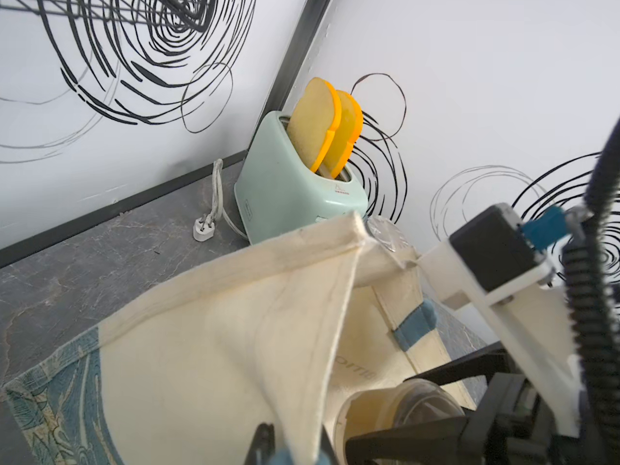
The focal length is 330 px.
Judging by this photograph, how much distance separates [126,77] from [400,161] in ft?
1.677

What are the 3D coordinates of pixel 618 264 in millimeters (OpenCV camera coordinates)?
(546, 55, 616)

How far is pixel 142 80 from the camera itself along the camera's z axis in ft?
1.365

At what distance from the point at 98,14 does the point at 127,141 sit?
0.509ft

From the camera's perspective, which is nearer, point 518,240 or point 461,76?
point 518,240

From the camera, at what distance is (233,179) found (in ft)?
2.048

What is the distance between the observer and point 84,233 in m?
0.401

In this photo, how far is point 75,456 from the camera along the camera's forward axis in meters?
0.171

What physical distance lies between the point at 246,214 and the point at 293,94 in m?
0.324

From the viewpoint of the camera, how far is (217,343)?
11.7cm

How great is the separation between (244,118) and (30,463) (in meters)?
0.606

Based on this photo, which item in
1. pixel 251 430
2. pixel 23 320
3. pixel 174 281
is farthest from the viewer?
pixel 23 320

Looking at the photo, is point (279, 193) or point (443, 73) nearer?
point (279, 193)

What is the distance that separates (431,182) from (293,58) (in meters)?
0.366

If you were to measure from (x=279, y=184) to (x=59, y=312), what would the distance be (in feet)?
0.987

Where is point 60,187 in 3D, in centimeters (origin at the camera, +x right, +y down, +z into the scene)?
(-31.2, -5.2, 38.9)

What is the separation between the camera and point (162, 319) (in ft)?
0.437

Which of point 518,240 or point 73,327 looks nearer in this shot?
point 518,240

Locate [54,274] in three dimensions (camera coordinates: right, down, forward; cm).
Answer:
(-29.2, 4.5, 34.9)

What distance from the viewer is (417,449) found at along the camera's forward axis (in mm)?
148

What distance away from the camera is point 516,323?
0.497 feet

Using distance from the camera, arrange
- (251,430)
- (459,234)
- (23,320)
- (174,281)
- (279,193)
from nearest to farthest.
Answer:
1. (251,430)
2. (174,281)
3. (459,234)
4. (23,320)
5. (279,193)

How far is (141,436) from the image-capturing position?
137 mm
